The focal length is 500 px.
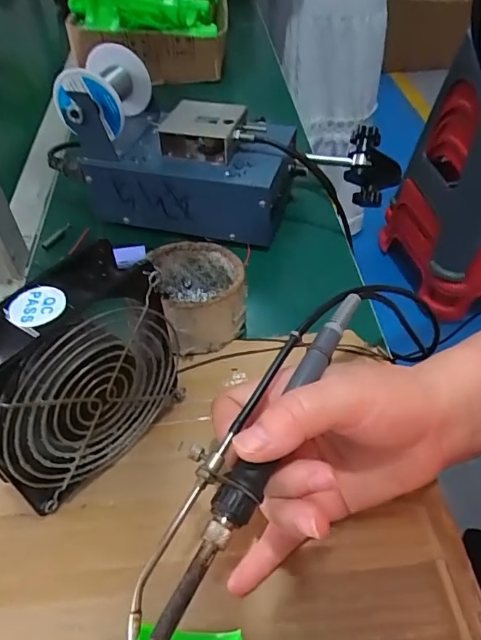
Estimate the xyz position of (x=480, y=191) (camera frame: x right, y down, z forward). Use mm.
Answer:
(543, -290, 1133)

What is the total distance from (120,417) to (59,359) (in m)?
0.073

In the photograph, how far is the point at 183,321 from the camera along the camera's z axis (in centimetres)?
35.7

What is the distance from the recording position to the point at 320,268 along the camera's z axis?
0.512 m

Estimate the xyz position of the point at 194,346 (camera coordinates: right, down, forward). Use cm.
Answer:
(-3.4, 2.0, 37.4)

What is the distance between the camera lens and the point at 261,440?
23.1 centimetres

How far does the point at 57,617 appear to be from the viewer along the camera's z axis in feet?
0.859

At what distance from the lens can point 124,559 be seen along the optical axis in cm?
27.8

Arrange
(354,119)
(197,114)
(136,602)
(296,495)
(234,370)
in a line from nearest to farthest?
(136,602)
(296,495)
(234,370)
(197,114)
(354,119)

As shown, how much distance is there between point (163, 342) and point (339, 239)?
0.859 feet

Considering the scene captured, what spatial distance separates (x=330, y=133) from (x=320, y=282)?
81.8 cm

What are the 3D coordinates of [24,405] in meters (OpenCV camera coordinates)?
(-0.102, 0.040, 0.236)

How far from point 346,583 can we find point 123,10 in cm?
86.2

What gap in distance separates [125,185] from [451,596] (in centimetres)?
40.7

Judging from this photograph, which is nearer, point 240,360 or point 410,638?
point 410,638

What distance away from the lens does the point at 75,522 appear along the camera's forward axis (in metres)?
0.296

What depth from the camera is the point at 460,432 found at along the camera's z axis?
27.8 cm

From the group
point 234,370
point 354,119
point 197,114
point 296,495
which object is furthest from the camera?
point 354,119

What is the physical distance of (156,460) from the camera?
32.1cm

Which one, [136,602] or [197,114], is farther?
[197,114]

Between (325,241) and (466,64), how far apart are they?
0.818 meters

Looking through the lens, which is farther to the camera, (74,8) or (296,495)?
(74,8)

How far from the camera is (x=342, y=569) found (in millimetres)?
274
